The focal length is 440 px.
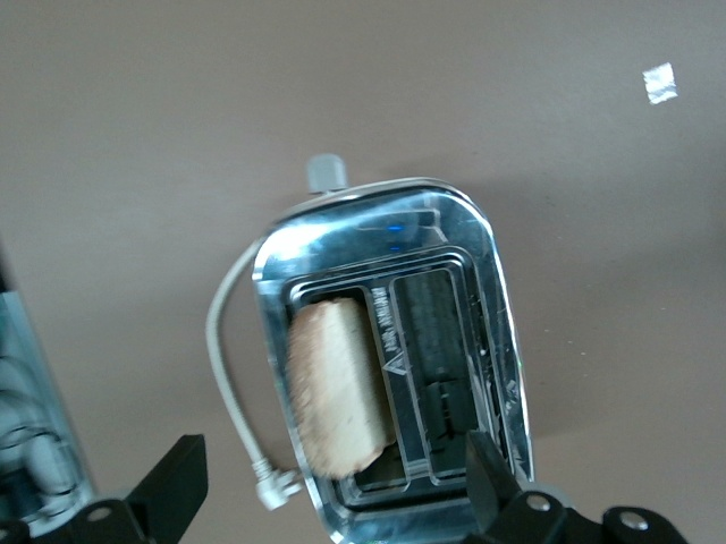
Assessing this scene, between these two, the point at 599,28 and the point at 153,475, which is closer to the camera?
the point at 153,475

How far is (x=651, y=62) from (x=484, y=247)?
0.299m

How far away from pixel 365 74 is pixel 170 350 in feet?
1.158

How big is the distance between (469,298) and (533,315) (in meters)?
0.214

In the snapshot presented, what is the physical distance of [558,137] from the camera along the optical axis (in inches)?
16.38

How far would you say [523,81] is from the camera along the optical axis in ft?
1.343

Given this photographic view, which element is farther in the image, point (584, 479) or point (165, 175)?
point (584, 479)

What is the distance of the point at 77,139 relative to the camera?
1.461 ft

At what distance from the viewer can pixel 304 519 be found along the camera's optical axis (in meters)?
0.506

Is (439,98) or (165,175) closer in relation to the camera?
(439,98)

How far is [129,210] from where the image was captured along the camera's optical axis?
454mm

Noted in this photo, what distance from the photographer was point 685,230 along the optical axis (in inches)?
16.68

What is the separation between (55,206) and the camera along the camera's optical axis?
459 millimetres

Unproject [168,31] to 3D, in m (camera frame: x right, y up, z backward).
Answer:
(-0.192, 0.238, -0.422)

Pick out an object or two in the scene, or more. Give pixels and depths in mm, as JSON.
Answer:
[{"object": "toaster", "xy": [453, 243], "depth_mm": 257}]

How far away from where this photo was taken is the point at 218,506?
0.510m

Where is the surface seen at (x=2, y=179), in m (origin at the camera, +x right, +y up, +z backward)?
(-0.381, 0.102, -0.457)

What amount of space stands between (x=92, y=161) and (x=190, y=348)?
218 millimetres
